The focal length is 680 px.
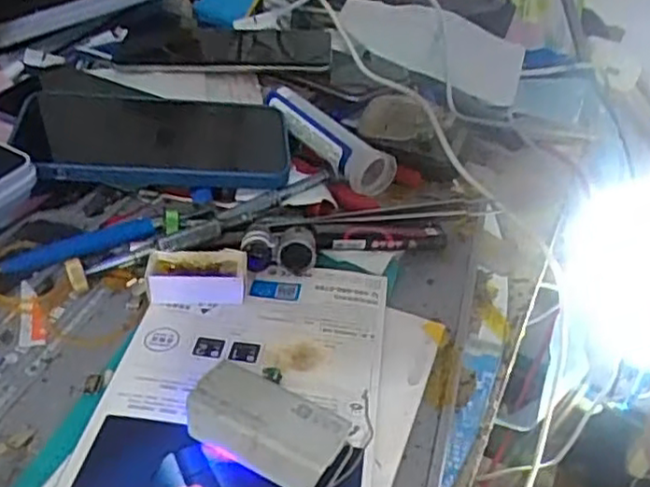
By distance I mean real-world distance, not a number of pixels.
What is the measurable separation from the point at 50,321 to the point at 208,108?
0.621 feet

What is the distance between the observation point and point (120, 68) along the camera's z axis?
498mm

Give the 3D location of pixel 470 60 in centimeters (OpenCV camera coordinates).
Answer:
(13.2, -16.7, 61.9)

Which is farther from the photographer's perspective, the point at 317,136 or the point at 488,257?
the point at 317,136

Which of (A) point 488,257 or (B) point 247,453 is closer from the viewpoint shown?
(B) point 247,453

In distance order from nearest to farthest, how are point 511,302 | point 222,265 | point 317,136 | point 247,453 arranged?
point 247,453, point 222,265, point 511,302, point 317,136

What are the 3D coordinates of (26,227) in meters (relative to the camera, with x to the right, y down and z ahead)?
(-0.168, -0.009, 0.383)

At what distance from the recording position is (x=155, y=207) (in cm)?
42.6

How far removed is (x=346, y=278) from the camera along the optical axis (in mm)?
356

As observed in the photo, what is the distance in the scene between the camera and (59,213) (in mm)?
397

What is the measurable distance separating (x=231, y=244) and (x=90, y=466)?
0.155 meters

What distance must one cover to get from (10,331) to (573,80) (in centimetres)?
50.5

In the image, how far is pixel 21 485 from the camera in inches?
10.09

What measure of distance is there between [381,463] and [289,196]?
7.48 inches

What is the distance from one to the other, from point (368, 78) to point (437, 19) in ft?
0.505

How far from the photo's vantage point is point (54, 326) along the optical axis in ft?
1.077

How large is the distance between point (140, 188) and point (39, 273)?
85mm

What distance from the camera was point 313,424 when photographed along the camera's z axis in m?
0.255

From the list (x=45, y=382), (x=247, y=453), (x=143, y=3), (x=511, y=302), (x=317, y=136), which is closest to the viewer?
(x=247, y=453)

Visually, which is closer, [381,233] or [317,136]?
[381,233]

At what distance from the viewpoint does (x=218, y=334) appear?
1.046ft

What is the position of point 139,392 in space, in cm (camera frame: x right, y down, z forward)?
(-7.8, 6.2, 28.6)

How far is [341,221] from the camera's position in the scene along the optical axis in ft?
1.284
